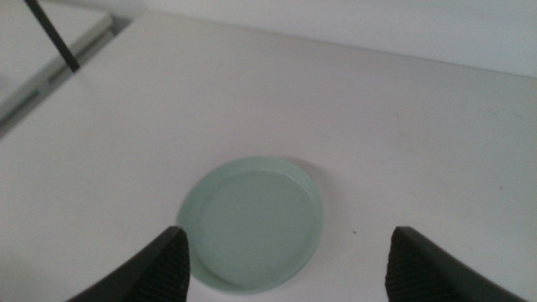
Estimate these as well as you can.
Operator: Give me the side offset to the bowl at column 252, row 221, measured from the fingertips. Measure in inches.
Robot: From here, 1.0 in to the left.
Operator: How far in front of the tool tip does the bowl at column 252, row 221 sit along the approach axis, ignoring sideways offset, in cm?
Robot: That'd be 31.7 cm.
